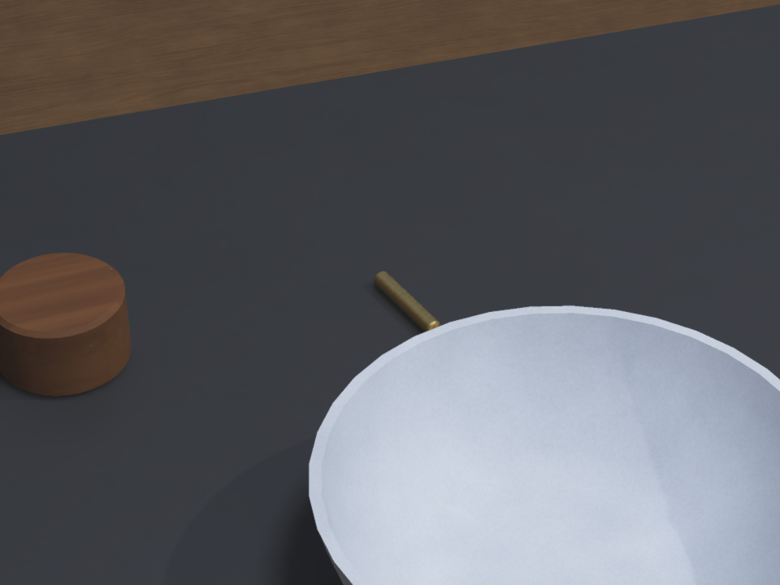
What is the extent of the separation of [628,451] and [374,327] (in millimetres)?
96

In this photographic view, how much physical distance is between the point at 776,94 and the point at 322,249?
180 millimetres

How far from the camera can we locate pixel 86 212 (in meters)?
0.639

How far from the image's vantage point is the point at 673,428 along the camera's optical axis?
20.88 inches

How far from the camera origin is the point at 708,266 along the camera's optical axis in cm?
61.6

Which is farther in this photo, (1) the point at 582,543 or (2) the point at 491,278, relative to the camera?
(2) the point at 491,278

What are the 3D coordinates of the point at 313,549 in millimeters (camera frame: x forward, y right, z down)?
(521, -20, 68)

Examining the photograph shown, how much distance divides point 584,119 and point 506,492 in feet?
0.624

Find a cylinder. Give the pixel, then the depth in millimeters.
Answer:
(62, 324), 556 millimeters

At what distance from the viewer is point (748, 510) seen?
511 mm

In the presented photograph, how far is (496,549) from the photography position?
0.515 m

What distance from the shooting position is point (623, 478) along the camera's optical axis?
0.532 m

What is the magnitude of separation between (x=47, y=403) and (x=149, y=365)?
3.2cm

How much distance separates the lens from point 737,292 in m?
0.606

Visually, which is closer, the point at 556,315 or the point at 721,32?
the point at 556,315

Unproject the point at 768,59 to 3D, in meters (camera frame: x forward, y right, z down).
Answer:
(0.711, 0.135, -0.083)

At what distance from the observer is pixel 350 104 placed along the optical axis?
68.8 cm

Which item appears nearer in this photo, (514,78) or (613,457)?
(613,457)
